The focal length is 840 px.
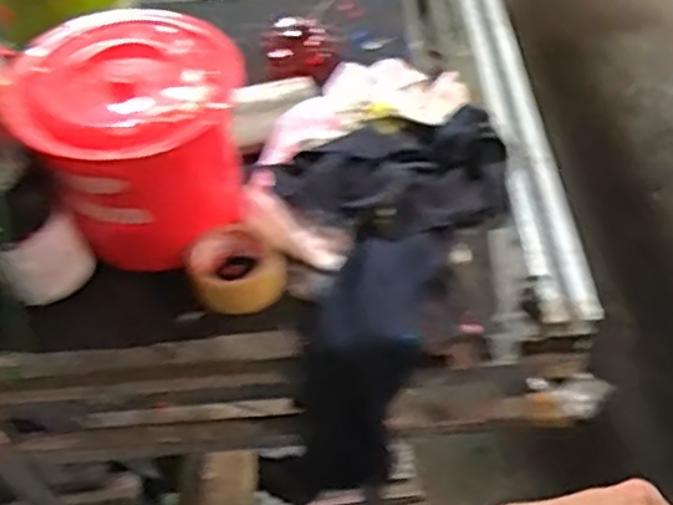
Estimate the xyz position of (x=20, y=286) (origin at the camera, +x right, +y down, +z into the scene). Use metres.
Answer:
(-0.315, 0.034, 0.849)

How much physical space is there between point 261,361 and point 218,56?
332 millimetres

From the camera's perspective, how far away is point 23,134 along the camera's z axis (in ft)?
2.540

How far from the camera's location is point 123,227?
870mm

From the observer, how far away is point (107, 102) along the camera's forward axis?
2.699 ft

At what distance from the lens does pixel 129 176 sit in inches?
31.40

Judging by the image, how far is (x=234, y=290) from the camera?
89.2cm

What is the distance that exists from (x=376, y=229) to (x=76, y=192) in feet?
1.036

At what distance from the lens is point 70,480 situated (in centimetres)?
130.0

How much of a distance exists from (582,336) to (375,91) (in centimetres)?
42.5

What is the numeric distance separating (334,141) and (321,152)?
0.076 ft

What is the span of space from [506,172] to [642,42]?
171.0 centimetres

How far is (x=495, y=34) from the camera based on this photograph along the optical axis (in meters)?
1.175

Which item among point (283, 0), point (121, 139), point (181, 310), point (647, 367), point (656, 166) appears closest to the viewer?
point (121, 139)

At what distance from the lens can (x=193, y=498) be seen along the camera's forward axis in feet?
4.246

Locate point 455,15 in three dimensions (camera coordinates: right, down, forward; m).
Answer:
(0.181, -0.359, 1.259)

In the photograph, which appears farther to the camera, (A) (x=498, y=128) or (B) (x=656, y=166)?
(B) (x=656, y=166)

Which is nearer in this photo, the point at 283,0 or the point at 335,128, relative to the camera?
the point at 335,128

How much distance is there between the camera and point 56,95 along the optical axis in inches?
32.21

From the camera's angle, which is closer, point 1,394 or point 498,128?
point 1,394

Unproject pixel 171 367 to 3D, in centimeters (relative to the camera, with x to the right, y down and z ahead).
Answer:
(-17.1, 11.9, 87.5)

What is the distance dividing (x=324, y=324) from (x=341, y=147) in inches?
9.01

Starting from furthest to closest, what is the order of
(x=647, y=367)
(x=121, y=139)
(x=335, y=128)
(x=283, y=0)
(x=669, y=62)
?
(x=669, y=62), (x=647, y=367), (x=283, y=0), (x=335, y=128), (x=121, y=139)
